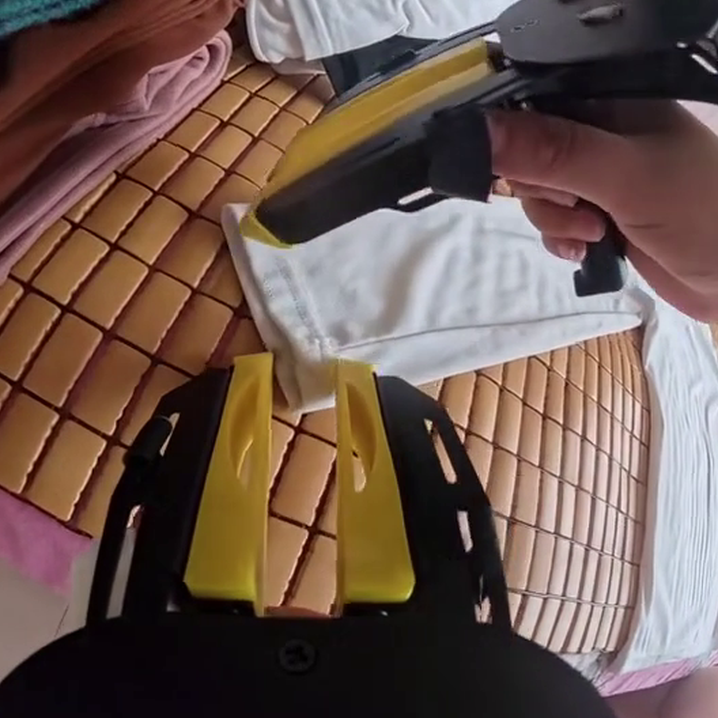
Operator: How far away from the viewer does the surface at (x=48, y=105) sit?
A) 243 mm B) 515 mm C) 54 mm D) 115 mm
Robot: D
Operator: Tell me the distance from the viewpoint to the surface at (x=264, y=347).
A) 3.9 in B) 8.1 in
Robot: B
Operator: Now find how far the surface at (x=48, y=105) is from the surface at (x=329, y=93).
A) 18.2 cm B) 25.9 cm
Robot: B
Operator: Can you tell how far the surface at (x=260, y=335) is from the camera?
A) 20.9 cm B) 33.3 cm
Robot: A
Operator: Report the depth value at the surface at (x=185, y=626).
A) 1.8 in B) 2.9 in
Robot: A
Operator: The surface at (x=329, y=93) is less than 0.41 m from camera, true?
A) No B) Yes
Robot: B
